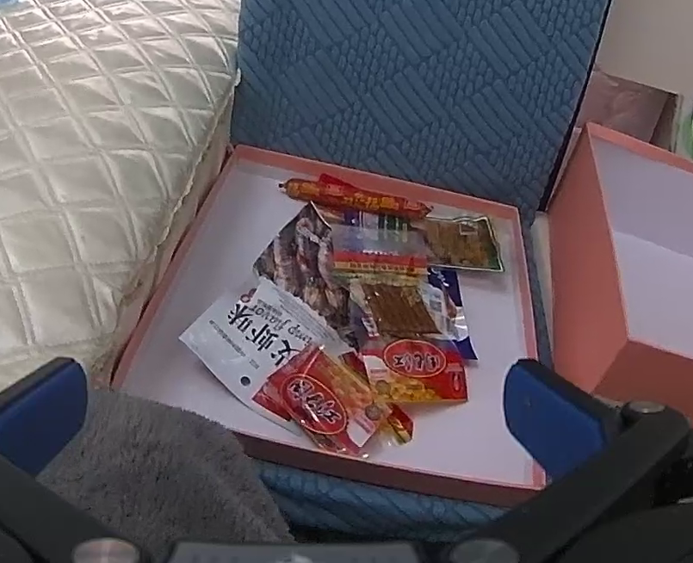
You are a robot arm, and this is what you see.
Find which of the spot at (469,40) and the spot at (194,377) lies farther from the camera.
The spot at (469,40).
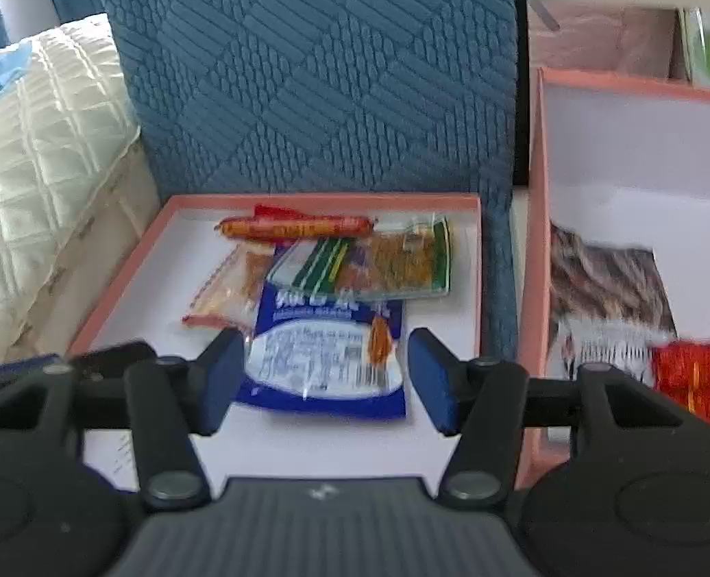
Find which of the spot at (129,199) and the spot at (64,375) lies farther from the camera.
The spot at (129,199).
